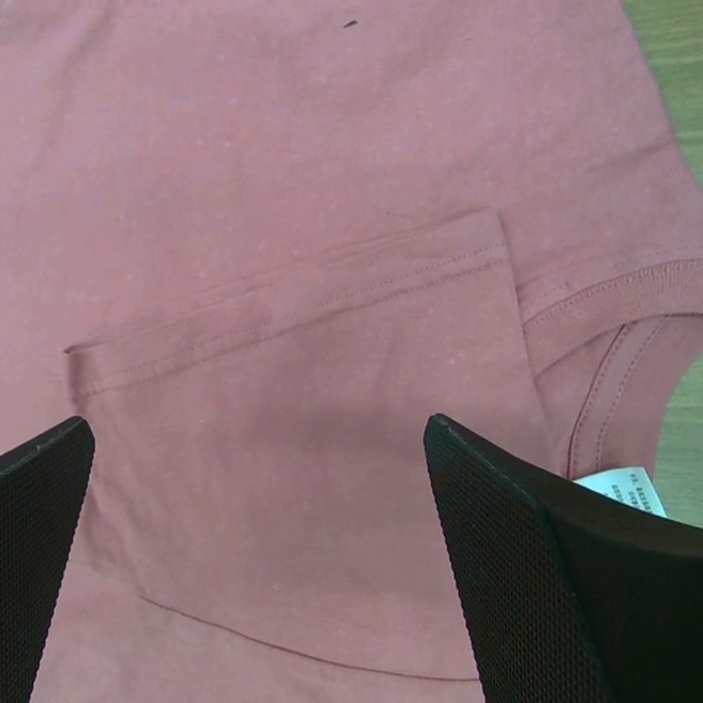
viewer distance to the pink t-shirt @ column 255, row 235 (cm) = 24.2
